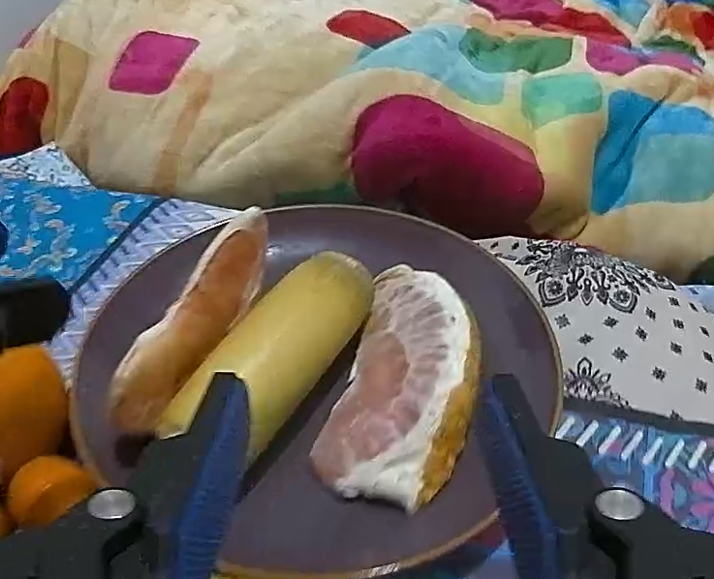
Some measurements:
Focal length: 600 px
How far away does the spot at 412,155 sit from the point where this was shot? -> 431 mm
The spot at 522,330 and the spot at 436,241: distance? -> 67 mm
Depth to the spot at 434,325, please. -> 231 mm
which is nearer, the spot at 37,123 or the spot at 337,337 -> The spot at 337,337
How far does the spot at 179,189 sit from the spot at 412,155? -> 213 mm
